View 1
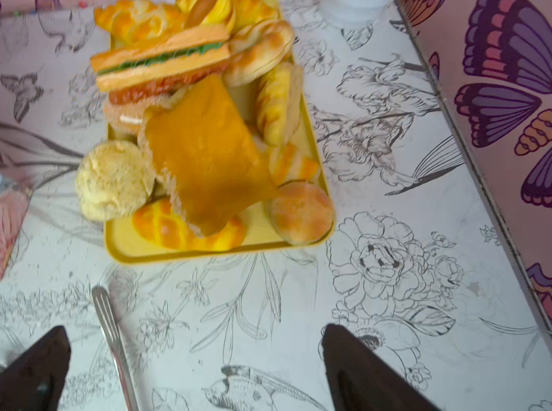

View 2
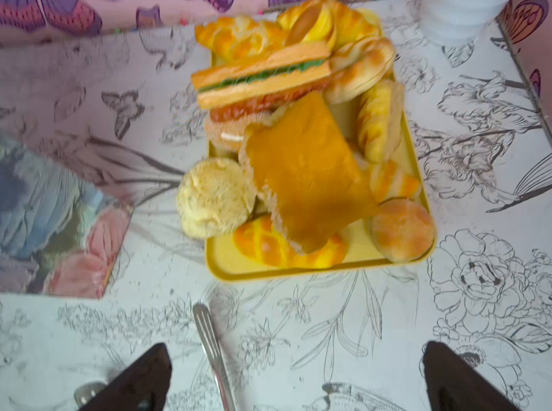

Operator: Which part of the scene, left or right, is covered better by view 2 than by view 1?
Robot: left
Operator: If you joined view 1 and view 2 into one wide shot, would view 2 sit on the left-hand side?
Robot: yes
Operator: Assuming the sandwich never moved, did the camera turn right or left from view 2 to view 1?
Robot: right
